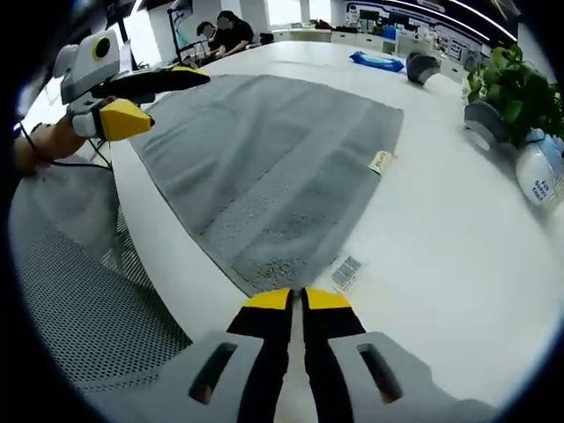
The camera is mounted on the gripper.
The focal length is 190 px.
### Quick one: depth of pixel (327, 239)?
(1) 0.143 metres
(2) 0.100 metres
1

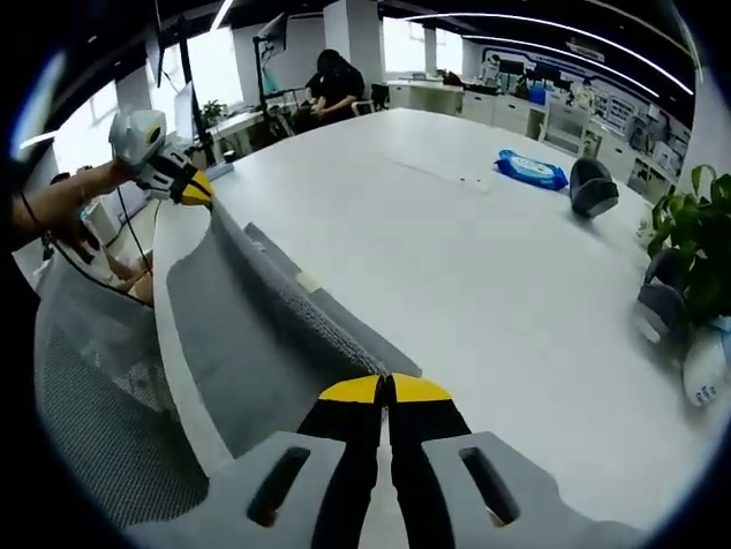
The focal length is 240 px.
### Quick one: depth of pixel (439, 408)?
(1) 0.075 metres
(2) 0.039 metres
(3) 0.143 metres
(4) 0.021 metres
1

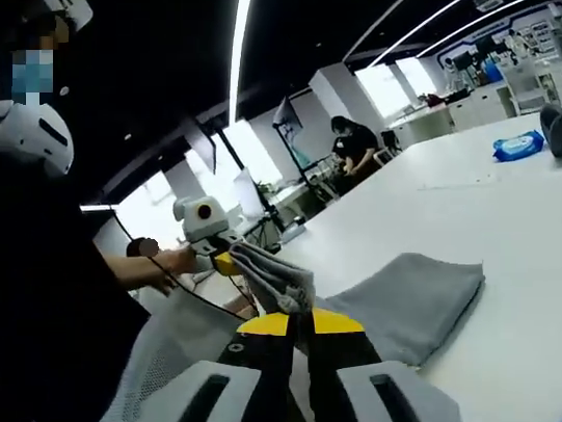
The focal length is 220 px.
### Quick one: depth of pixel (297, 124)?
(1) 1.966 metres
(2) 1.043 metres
1

